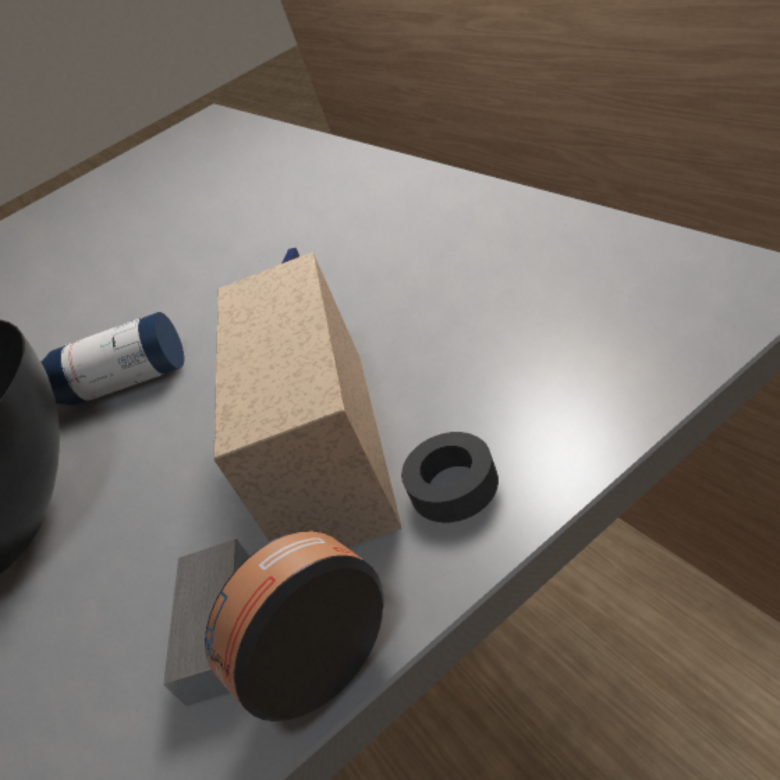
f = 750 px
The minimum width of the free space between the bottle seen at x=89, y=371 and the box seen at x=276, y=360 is 0.105m.
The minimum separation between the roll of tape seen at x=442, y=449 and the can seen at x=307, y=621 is 0.060m.
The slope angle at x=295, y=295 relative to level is 0 degrees.
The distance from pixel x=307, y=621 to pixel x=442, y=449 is 0.152m.
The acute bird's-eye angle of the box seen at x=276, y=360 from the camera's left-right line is 80 degrees.
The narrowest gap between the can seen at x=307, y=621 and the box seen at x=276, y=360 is 0.037m.
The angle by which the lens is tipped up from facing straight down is 52 degrees.
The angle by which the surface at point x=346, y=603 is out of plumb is 0 degrees.
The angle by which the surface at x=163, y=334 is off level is 90 degrees.
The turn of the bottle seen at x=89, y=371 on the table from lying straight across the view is 7 degrees.
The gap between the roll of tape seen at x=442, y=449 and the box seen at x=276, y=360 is 0.009m.
